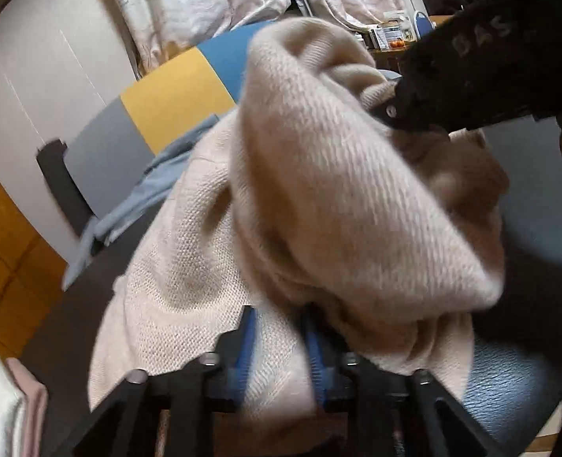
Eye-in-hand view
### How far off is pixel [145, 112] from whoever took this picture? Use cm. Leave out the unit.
75

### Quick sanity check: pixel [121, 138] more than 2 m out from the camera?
No

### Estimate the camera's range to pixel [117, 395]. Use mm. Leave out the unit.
47

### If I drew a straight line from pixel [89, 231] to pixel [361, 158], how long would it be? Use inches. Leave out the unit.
39

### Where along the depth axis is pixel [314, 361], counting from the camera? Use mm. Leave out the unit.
74

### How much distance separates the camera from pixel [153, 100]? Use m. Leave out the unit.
0.74

